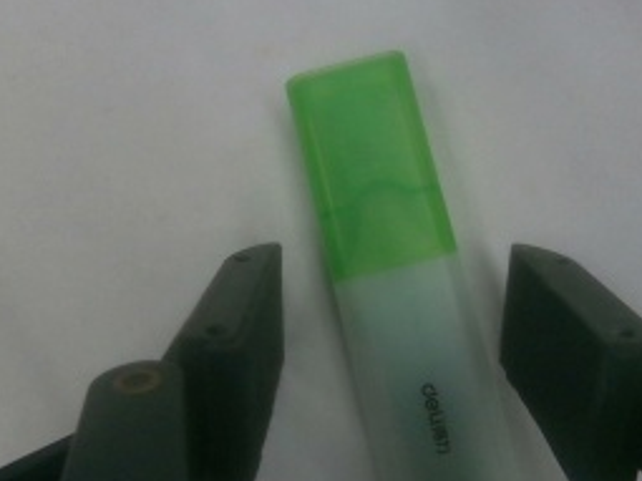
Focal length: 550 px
What's the camera depth reading for pixel (x=441, y=318) (inches)? Digits only.
3.8

What's the straight distance from pixel (x=459, y=66) over to pixel (x=414, y=202) (inches)? Digits only.
1.5

i need the depth for pixel (x=318, y=109)
Report lengths in inches. Digits only.
4.1

Let me know the depth of pixel (x=459, y=66). Report lengths in inches. Digits only.
4.7

